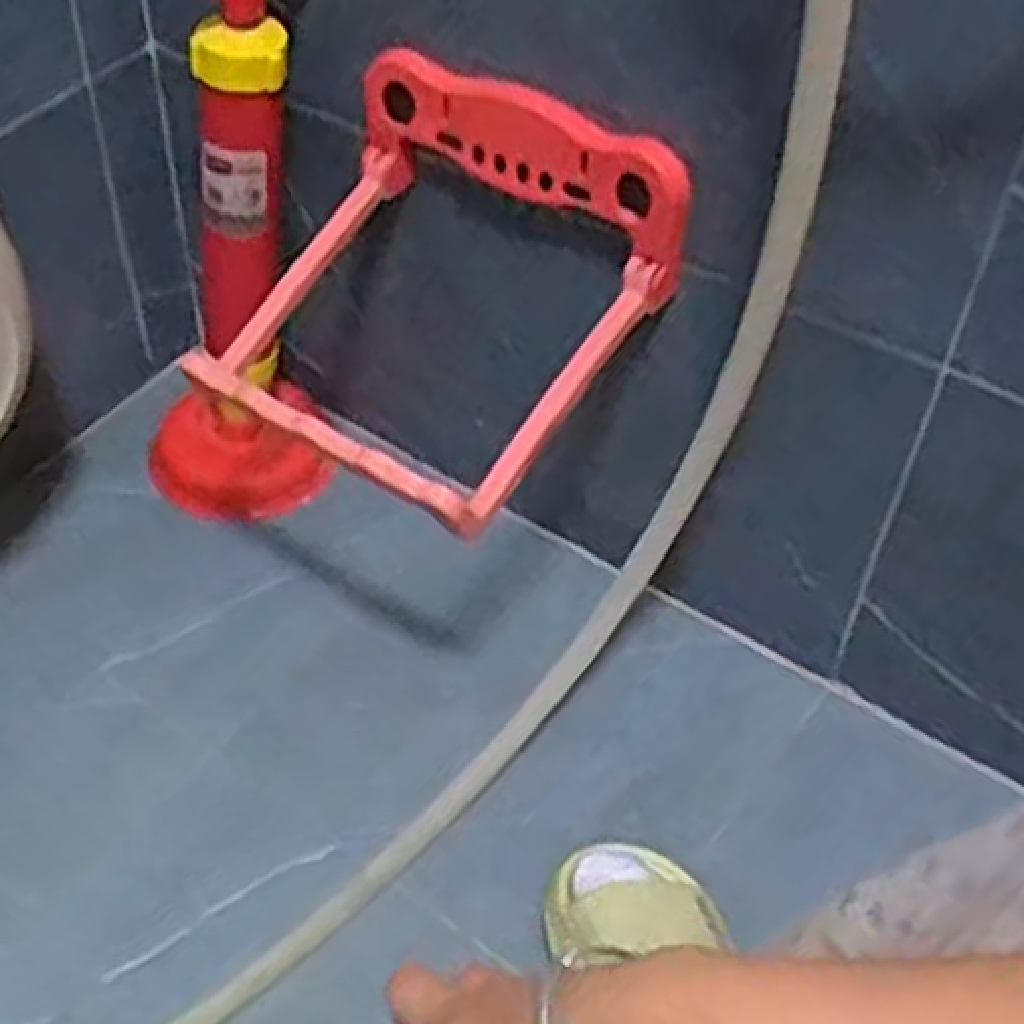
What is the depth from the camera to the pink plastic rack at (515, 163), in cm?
78.3
